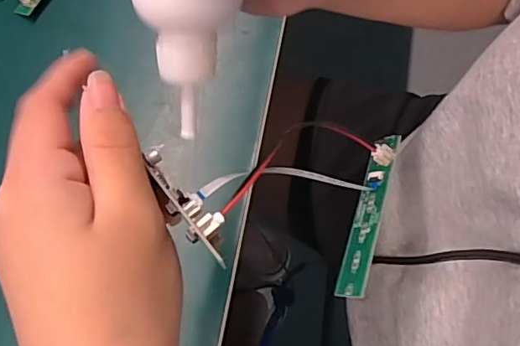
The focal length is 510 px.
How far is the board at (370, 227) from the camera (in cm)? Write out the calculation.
Edge pixels: (385, 138), (348, 298)
Physical span ~ 7.9 cm
Span in the image = sqrt((385 - 348)**2 + (298 - 138)**2) = 164 px
Depth = focal length * physical span / span in the image = 510 * 7.9 / 164 = 24.6 cm
